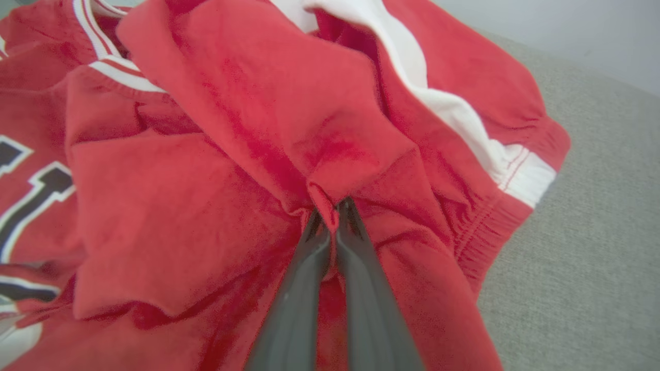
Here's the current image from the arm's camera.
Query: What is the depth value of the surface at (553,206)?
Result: 15.3 centimeters
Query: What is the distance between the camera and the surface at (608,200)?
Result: 15.8 centimeters
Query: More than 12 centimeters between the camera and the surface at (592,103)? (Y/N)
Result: Y
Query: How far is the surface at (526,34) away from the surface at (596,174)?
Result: 29.2 centimeters
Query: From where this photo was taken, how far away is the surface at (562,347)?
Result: 12.6 centimeters
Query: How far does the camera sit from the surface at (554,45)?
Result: 33.5 centimeters
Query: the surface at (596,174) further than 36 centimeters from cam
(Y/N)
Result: N
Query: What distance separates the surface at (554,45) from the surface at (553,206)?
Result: 33.9 centimeters
